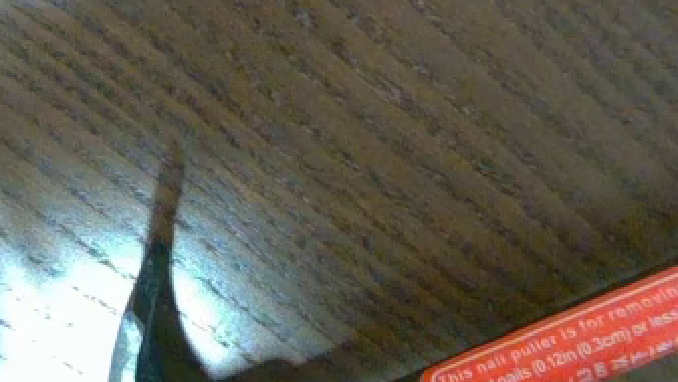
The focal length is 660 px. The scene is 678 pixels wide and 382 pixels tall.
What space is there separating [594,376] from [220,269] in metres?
0.049

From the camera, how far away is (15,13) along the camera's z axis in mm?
72

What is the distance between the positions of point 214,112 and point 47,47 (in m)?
0.022

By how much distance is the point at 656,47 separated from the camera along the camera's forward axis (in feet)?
0.279

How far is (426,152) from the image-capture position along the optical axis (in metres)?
0.086

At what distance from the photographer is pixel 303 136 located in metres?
0.083

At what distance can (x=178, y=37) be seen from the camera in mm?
76

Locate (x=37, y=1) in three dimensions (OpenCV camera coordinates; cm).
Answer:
(-3.5, -2.2, 7.2)

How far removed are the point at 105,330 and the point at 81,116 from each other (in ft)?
0.102

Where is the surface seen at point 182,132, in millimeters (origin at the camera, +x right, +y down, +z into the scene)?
(-20, -7, 80)

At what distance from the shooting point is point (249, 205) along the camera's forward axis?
85mm

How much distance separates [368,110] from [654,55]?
35 mm

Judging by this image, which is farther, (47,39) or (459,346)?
(459,346)

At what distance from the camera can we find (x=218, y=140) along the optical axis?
3.21 inches

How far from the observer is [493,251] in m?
0.093

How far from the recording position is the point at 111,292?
0.285 ft

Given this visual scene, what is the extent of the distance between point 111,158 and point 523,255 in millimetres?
56

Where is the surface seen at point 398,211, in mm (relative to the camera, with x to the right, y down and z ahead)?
(7, 3, 89)

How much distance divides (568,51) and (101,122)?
5.8 centimetres

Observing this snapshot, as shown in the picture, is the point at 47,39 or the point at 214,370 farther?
the point at 214,370
